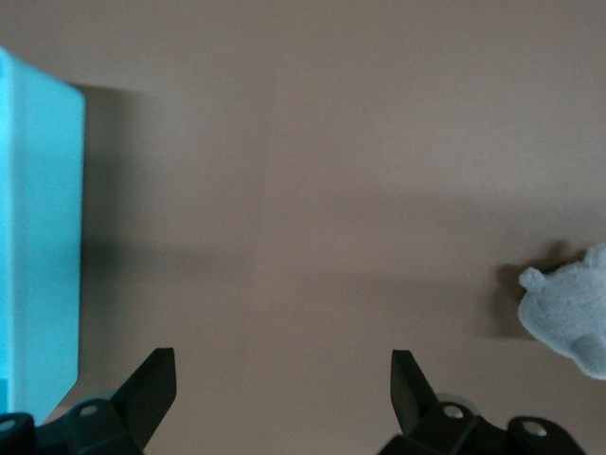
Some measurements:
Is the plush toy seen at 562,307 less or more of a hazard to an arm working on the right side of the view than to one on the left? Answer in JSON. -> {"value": "more"}
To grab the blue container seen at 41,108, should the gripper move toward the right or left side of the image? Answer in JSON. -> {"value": "left"}
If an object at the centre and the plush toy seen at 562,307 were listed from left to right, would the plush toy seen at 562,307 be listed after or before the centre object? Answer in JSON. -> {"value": "after"}
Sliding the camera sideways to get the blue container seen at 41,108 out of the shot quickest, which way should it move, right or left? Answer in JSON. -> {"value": "right"}
